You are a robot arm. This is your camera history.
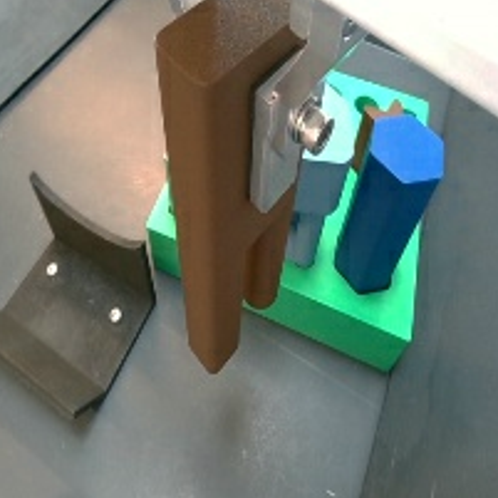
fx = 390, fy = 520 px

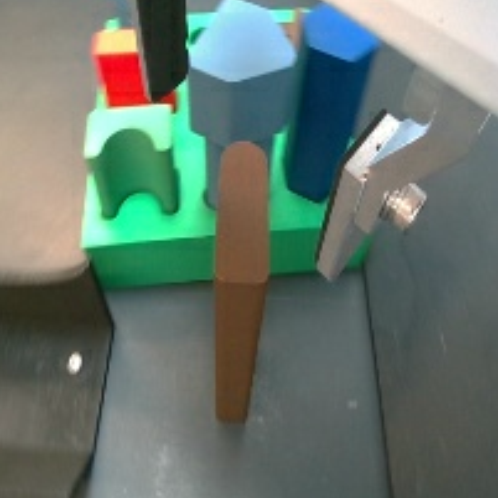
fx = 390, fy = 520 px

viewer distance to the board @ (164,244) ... 29cm
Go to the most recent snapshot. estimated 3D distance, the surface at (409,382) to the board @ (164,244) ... 19cm
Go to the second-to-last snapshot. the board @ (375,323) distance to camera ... 31cm
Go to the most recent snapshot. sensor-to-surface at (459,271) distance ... 28cm
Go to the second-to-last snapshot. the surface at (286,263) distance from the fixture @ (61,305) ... 21cm
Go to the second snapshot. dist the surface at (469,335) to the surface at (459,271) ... 4cm
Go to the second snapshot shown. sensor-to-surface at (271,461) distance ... 28cm
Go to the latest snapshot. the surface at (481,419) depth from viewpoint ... 24cm
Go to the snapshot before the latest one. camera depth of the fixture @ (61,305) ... 35cm
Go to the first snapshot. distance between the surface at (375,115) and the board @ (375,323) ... 13cm
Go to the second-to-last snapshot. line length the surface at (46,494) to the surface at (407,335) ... 29cm
